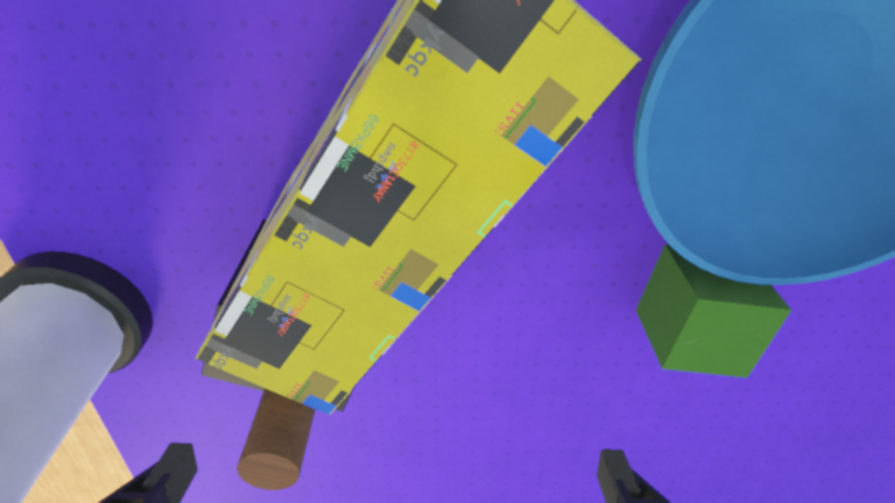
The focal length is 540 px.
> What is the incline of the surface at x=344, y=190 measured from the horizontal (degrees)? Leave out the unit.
0
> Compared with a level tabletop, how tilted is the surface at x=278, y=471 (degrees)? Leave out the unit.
0
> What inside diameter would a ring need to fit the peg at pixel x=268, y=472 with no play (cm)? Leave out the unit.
2.6
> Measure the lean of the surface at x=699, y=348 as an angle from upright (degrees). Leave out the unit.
90
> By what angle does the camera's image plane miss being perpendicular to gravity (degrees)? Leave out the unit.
34
